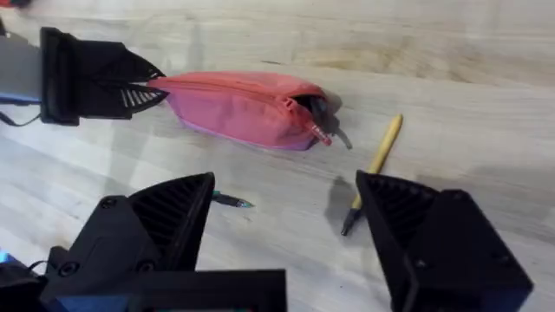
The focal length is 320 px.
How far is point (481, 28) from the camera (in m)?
0.325
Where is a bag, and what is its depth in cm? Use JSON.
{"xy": [261, 108], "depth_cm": 33.5}
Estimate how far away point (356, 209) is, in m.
0.349
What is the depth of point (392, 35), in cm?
36.2
